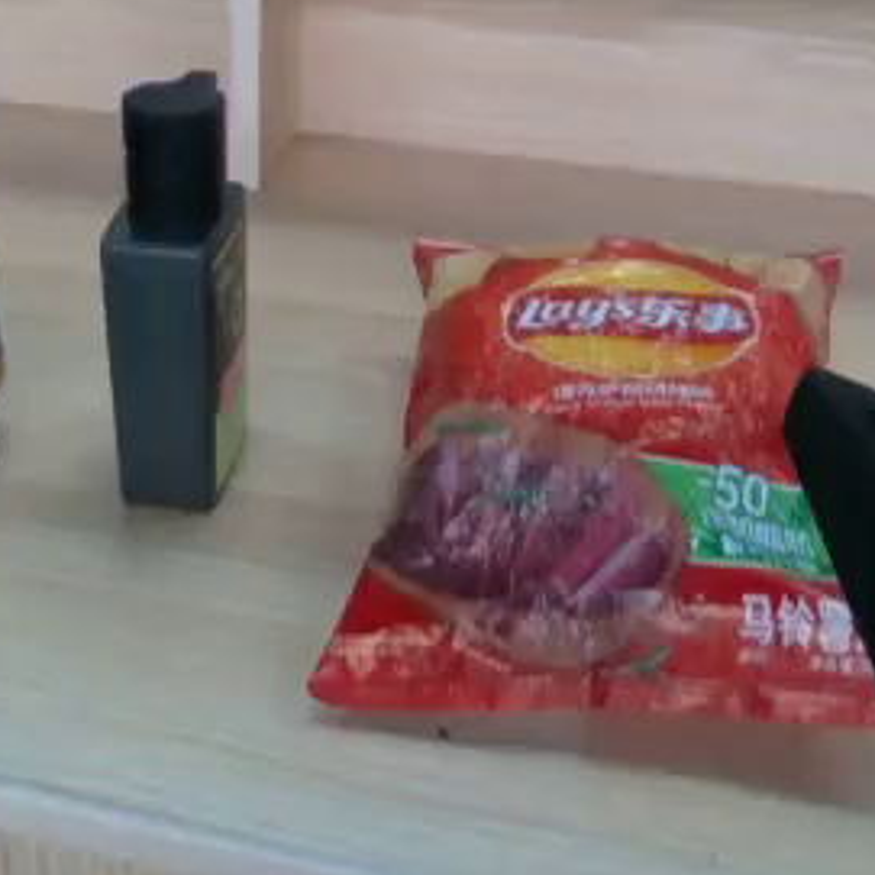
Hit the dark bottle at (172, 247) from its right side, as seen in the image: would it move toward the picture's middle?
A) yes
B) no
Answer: B
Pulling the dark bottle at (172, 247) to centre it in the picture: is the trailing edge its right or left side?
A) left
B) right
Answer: A
